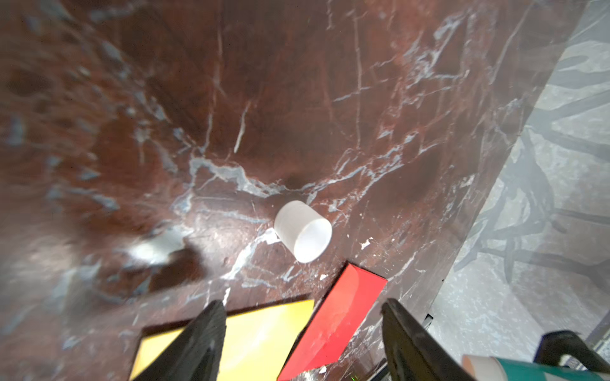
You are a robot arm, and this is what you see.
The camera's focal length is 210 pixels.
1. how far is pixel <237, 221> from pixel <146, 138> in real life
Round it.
2 inches
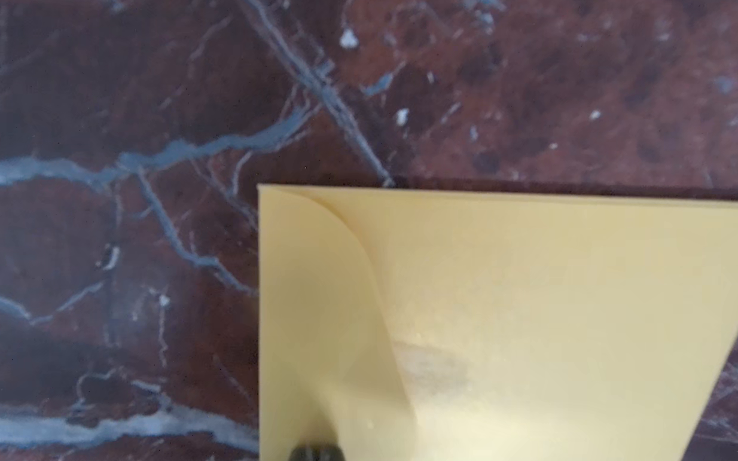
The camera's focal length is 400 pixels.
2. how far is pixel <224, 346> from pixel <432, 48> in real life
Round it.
3 inches
